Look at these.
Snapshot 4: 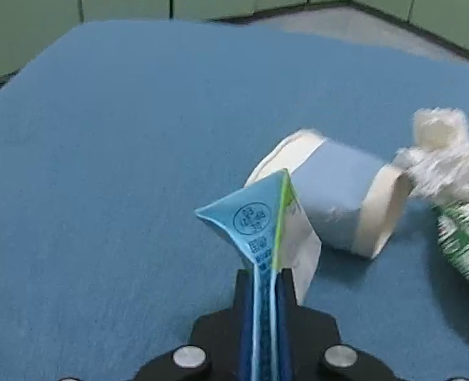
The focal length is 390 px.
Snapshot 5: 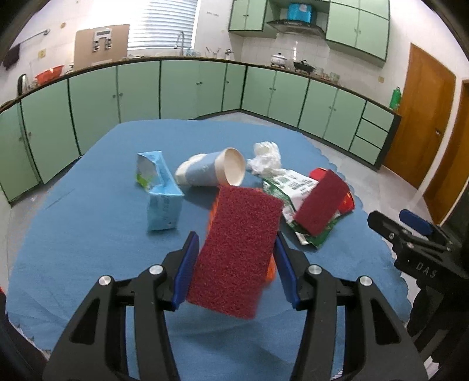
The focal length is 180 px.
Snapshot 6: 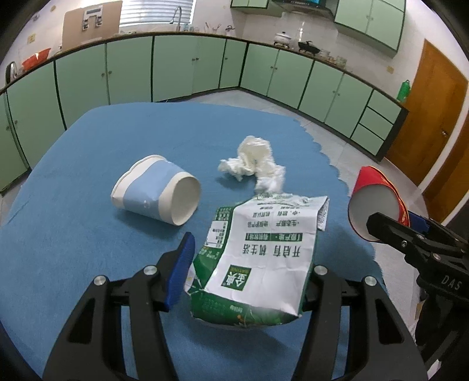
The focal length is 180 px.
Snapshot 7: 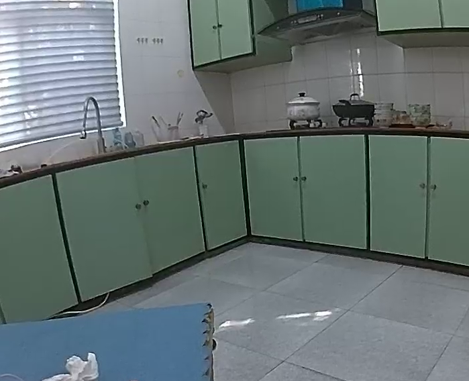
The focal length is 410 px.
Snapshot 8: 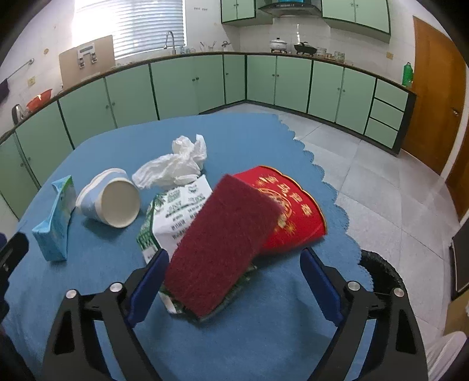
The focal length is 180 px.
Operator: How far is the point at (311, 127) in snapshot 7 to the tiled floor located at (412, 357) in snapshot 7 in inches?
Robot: 68.3 in
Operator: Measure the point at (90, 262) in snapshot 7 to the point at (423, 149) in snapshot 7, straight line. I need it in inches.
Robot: 73.6 in
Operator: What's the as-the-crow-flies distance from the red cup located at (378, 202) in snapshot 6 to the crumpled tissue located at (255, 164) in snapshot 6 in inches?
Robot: 6.0 in
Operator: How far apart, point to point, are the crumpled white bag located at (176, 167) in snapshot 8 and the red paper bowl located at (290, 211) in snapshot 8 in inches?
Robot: 4.8 in
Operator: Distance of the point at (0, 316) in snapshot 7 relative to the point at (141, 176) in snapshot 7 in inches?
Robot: 42.5 in
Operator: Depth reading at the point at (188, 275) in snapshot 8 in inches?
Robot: 3.9 in
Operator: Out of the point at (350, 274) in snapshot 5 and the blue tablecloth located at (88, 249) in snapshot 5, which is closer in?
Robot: The blue tablecloth located at (88, 249) in snapshot 5
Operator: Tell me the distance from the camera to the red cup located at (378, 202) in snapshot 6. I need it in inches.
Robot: 4.2 in
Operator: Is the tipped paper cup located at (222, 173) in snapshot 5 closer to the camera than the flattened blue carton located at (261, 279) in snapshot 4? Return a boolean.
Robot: False
